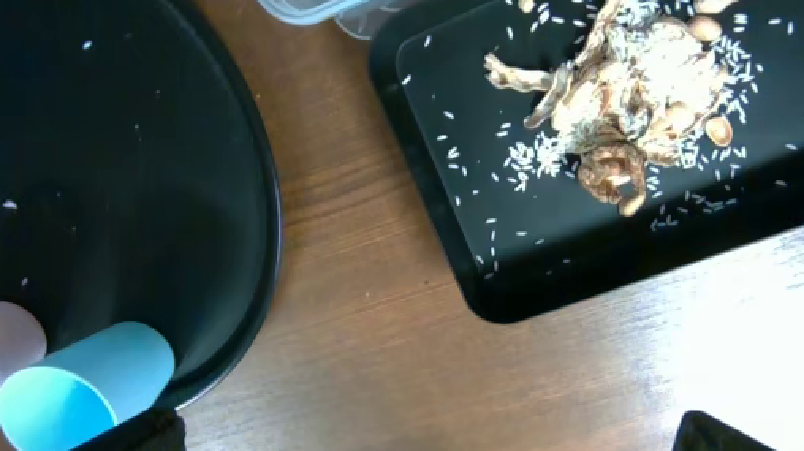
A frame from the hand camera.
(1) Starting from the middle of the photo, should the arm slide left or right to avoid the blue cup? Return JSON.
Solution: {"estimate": "right"}
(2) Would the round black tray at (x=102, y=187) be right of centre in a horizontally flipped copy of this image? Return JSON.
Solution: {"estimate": "yes"}
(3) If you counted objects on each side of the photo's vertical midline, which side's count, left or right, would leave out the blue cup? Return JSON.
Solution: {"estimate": "right"}
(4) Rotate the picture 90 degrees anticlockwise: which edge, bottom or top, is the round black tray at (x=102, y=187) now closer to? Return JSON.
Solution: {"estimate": "bottom"}
